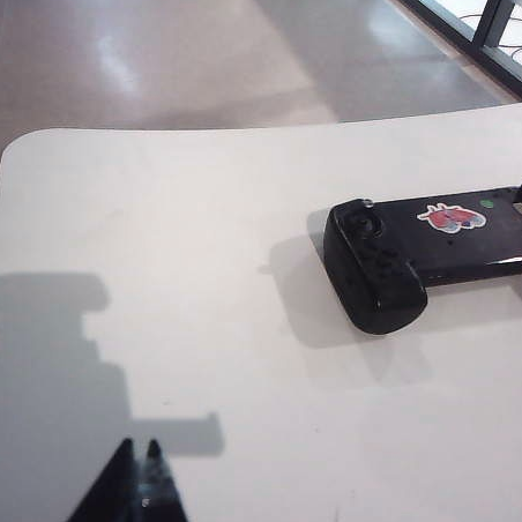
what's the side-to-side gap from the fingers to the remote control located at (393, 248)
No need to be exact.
15 centimeters right
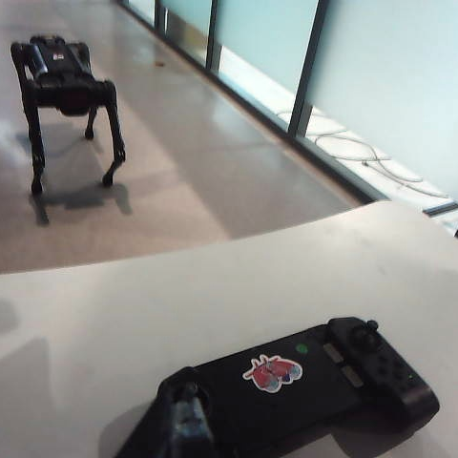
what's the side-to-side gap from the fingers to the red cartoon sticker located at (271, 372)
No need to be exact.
5 centimeters right
